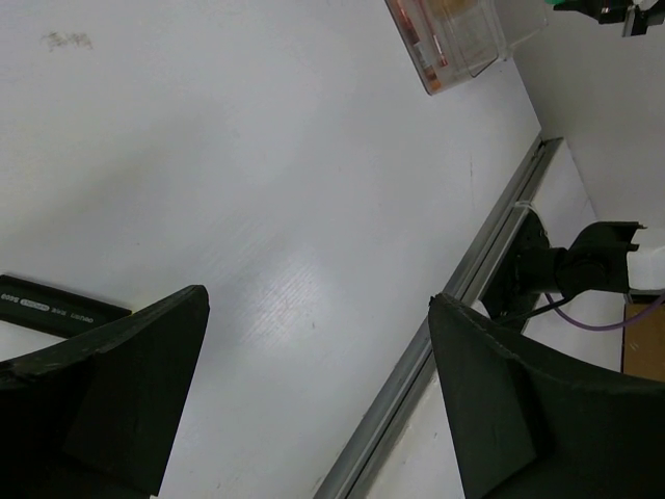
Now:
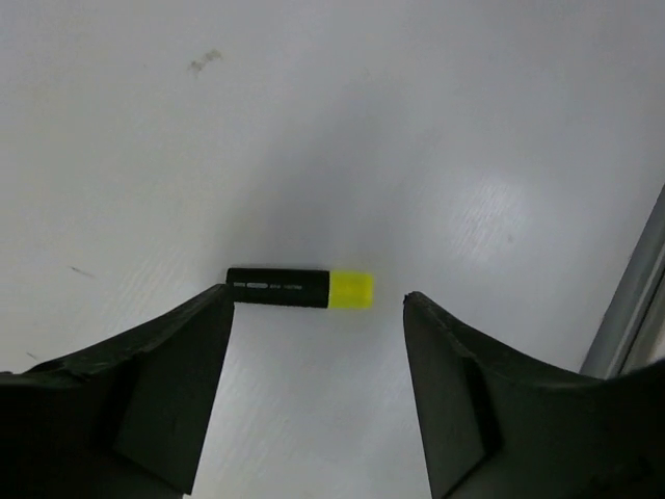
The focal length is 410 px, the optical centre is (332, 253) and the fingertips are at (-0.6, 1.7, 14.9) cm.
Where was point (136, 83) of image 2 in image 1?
out of view
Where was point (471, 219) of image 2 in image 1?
[285, 299]
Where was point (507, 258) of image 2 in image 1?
[305, 342]
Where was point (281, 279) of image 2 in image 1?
[68, 305]
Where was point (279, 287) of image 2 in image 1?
[63, 314]
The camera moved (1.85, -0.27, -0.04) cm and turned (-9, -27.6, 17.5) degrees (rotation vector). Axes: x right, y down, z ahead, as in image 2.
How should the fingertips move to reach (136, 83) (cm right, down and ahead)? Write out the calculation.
Same point in image 1: out of view, so can't triangulate
Depth by eye ≈ 29.0 cm
Right of the camera ≈ -14.1 cm
Down from the camera ≈ -12.2 cm
From the fingertips = (right, down, depth) − fingertips = (-14.1, -12.2, 29.0) − (-0.6, 1.7, 14.9) = (-13.5, -13.9, 14.1) cm
Between the fingers? no
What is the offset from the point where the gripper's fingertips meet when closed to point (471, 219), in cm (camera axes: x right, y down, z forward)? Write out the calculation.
Same point in image 1: (285, 299)
Lens distortion: small
Without the rotation = (285, 299) rotated by (9, 27.6, -17.5) degrees = (494, 216)
Parallax in x = 494 − 471 = 23 px
Pixels from centre = 494 − 332 = 162 px
Depth = (focal length × move right − pixels from centre × move ahead) / parallax = (410 × 1.85 − 162 × (-0.04)) / 23 = (758.5 − (-6.48)) / 23 = 764.98 / 23 = 33.3 cm
Right of the camera = (x − centre x) × depth / focal length = (471 − 332) × 33.3 / 410 = 11.3 cm
Down from the camera = (y − centre y) × depth / focal length = (219 − 253) × 33.3 / 410 = -2.8 cm
From the fingertips = (right, down, depth) − fingertips = (11.3, -2.8, 33.3) − (-0.6, 1.7, 14.9) = (11.9, -4.5, 18.4) cm
Between the fingers? no
